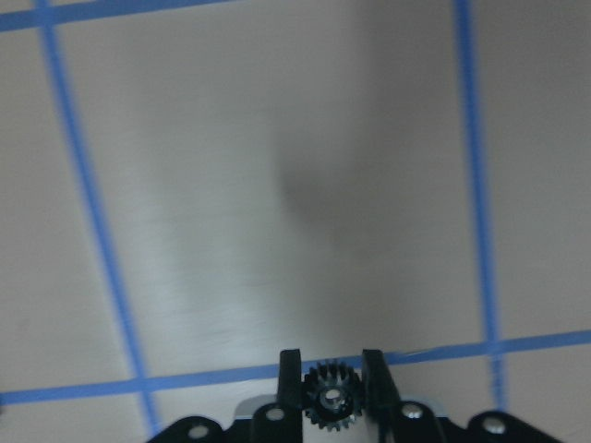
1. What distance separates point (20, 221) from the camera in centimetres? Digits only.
26.8
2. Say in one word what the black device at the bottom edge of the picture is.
Gripper
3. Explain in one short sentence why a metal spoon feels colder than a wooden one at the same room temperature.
Metal conducts heat away from your hand faster than wood does.
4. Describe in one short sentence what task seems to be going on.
A robot gripper is holding a small gear above a surface marked with blue lines, perhaps to move or place it.
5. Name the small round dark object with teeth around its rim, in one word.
Gear
